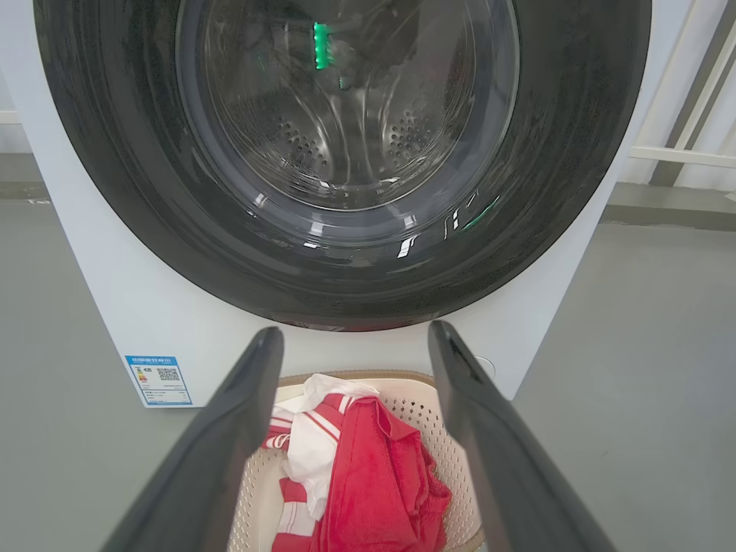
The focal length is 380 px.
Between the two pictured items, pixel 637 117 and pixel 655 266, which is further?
pixel 655 266

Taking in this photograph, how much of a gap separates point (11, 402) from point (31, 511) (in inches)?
8.12

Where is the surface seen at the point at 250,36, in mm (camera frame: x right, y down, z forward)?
(-98, -200, 300)

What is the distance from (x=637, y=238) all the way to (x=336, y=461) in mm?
1159

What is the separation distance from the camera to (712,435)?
57.5 centimetres

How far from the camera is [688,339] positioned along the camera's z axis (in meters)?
0.761

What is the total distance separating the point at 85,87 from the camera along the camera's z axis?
0.268 m

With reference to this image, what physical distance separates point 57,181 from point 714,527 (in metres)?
0.862

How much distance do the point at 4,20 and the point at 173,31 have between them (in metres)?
0.126

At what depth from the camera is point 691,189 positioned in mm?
1194

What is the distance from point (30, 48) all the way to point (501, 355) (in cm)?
60.3

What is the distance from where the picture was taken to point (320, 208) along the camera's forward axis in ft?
1.285

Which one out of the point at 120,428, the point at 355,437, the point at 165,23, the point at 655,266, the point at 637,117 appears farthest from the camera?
the point at 655,266

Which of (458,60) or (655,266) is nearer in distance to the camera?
(458,60)

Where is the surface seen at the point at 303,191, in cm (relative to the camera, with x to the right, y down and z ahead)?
(-6.7, -8.8, 38.4)

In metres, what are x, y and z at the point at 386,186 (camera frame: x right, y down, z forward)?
(0.020, -0.093, 0.384)

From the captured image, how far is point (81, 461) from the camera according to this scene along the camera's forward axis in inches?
19.67

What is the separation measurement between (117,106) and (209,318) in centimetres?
24.7

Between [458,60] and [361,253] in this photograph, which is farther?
[361,253]

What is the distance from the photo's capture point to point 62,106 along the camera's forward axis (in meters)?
0.273

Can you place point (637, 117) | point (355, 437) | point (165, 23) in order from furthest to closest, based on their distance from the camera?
point (355, 437)
point (637, 117)
point (165, 23)

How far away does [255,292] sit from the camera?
38.8 centimetres

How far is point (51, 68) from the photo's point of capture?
255 millimetres
